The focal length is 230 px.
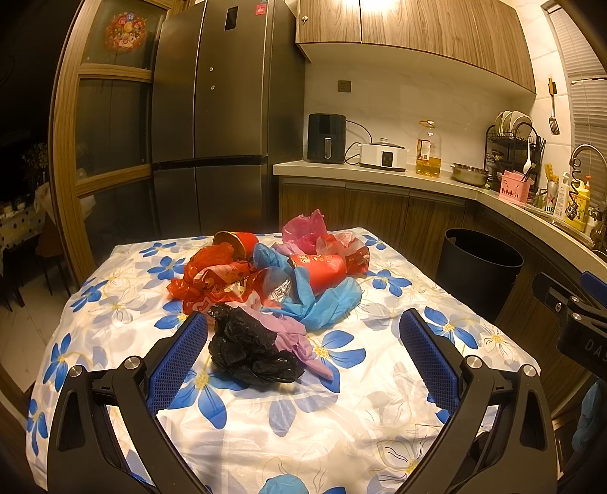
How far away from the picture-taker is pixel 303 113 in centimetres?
137.2

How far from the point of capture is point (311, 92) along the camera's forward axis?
4.347 ft

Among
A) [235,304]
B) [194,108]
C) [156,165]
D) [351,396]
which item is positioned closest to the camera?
[351,396]

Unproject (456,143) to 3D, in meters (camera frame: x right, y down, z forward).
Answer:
(1.040, -0.705, 1.206)

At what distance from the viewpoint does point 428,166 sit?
1145mm

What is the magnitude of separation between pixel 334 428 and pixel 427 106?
5.521 ft

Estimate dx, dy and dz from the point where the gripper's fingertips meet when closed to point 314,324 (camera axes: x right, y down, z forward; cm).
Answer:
(1.7, 6.3, 16.0)

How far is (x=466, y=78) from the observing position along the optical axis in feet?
3.033

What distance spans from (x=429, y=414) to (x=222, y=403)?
0.735ft

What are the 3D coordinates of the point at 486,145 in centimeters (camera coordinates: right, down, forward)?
(126.9, -70.7, 112.2)

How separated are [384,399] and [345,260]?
0.762 feet

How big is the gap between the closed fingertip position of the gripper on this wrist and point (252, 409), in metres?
0.141

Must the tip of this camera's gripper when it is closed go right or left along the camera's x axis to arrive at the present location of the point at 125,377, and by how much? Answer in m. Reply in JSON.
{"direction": "left", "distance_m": 0.059}

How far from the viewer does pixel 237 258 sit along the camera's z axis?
33.2cm

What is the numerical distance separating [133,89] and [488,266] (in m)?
1.698

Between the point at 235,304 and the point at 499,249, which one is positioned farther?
the point at 499,249

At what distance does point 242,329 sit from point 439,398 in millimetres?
170

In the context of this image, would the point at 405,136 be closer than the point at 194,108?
No

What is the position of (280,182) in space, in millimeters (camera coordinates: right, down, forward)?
(-102, -312, 1071)

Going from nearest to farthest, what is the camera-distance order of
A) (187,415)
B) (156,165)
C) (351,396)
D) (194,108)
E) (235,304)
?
(187,415) → (351,396) → (235,304) → (194,108) → (156,165)

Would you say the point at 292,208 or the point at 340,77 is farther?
the point at 340,77

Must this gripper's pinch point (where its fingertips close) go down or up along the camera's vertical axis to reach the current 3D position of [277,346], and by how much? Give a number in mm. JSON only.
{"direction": "down", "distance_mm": 69}

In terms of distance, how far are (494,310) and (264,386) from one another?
19.66 inches

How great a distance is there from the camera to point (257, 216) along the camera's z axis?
1025 mm

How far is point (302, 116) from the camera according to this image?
4.480ft

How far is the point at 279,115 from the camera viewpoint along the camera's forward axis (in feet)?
3.297

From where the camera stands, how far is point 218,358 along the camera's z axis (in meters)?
0.206
